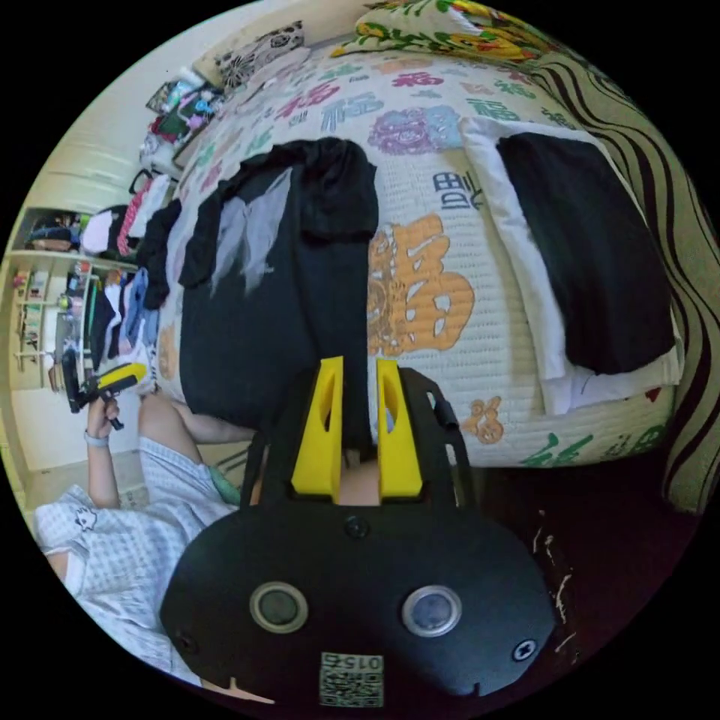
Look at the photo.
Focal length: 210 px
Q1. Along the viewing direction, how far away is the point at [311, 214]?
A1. roughly 26.5 centimetres

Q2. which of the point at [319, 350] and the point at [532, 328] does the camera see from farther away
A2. the point at [319, 350]

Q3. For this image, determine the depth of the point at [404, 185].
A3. roughly 21.6 centimetres

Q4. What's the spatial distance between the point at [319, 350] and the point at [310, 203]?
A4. roughly 23.3 centimetres

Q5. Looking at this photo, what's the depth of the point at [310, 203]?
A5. roughly 26.6 centimetres

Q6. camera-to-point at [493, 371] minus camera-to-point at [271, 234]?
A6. roughly -9.8 centimetres

